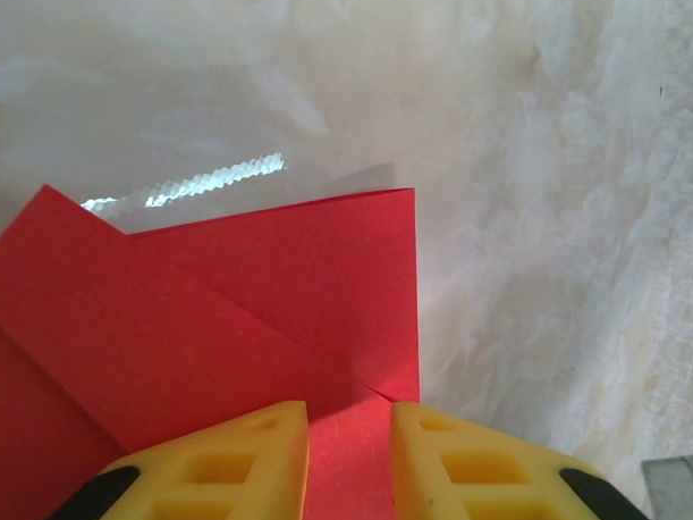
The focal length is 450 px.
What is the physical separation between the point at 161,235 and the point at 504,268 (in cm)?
10.4

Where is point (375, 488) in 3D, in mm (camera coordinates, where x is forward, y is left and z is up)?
(113, -7, -58)

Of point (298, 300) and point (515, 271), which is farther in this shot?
point (515, 271)

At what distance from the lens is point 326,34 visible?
8.6cm

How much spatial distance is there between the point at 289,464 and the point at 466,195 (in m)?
0.082

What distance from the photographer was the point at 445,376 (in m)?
0.127

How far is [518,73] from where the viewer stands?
13.0 centimetres

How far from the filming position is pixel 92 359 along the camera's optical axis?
6.5 cm

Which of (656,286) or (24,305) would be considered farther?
(656,286)

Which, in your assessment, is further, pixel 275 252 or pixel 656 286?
pixel 656 286

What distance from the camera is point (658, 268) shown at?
0.781ft

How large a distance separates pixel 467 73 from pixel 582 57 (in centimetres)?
6.7

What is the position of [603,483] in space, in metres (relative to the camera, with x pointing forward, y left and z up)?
(0.061, -0.035, -0.031)

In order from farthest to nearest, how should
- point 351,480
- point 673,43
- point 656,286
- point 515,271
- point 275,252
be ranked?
1. point 656,286
2. point 673,43
3. point 515,271
4. point 351,480
5. point 275,252

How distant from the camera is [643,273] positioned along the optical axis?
0.224 m

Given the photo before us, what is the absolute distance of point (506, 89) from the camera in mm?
127

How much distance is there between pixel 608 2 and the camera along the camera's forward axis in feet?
0.523

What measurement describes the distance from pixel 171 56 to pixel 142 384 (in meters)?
0.051

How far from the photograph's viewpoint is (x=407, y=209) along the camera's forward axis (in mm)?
102

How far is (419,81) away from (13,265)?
8.7 cm

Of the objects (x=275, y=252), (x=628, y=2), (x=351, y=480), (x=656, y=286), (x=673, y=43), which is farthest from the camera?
(x=656, y=286)

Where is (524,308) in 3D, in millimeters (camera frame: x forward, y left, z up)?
(151, -60, -16)

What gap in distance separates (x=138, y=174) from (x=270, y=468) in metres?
0.048
